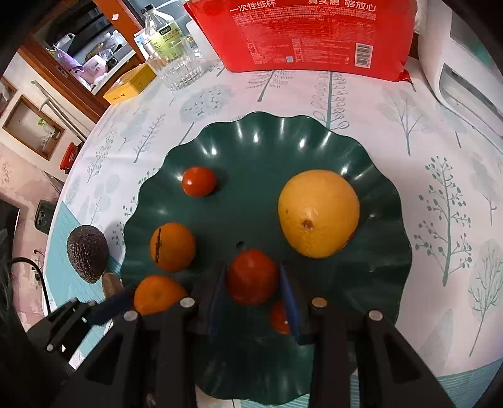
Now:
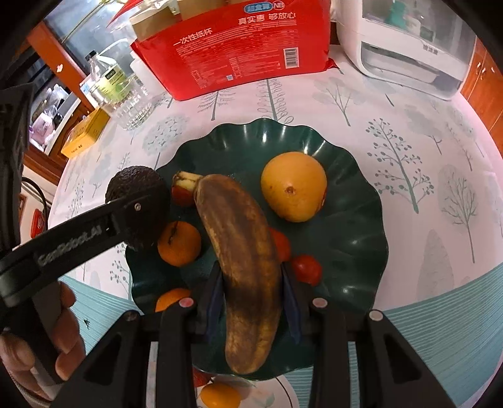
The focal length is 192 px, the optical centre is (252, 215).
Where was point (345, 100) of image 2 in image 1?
[411, 123]
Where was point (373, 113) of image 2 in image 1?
[439, 148]
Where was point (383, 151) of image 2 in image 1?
[436, 199]
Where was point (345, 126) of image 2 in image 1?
[405, 153]
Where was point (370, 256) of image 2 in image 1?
hidden
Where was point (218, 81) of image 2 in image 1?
[276, 60]
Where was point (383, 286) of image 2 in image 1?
hidden
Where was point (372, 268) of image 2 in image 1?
hidden
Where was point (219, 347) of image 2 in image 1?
hidden
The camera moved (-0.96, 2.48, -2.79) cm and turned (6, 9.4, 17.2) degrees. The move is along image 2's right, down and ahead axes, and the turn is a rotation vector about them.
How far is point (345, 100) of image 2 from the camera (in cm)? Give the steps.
Match in image 1: (411, 123)
Lens distortion: too large to triangulate
Estimated depth ≈ 20.9 cm
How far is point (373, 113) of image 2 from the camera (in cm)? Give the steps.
Match in image 1: (439, 148)
Lens distortion: too large to triangulate
Estimated depth ≈ 19.3 cm
